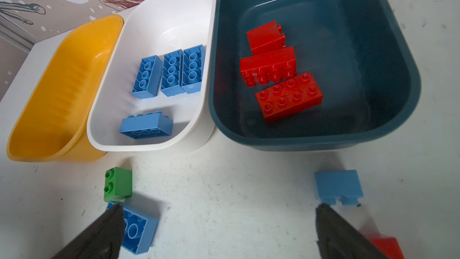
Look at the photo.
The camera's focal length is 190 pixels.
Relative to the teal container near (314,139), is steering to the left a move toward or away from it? Away from
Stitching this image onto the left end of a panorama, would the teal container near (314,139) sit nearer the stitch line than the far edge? Yes
